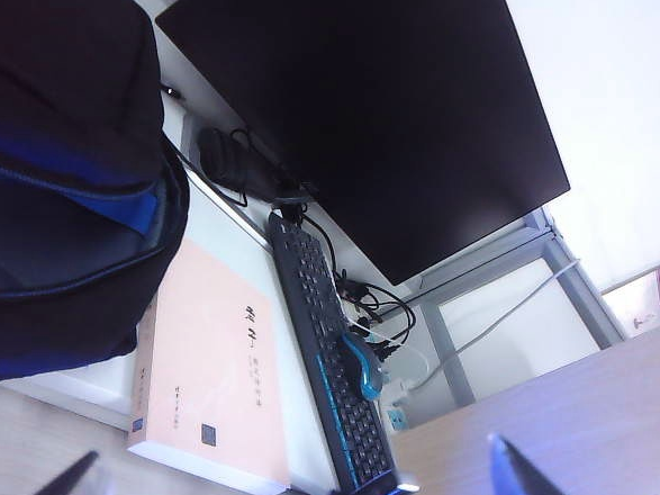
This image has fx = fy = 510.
**Question:** Give me the range from the camera to the book at [208, 375]. (in meters)
**Answer:** 0.425 m.

**Question:** Give me the range from the camera to the point at [269, 88]. (in meters)
**Answer:** 0.593 m.

**Question:** Give me the range from the camera to the point at [370, 14]. (in meters)
**Answer:** 0.542 m.

